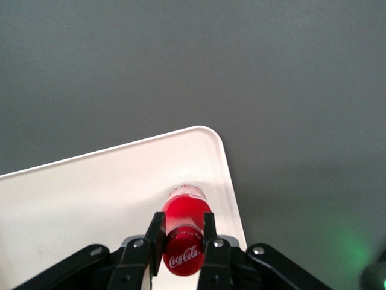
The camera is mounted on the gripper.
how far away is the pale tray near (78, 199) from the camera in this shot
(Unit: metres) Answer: 0.330 metres
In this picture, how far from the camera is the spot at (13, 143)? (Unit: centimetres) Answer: 31.4 centimetres
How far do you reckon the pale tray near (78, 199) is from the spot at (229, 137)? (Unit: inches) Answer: 9.2 inches
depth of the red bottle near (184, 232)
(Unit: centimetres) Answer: 14.4 centimetres
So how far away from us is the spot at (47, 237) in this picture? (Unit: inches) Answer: 13.2 inches
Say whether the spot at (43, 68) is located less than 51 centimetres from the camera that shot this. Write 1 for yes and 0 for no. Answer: 1
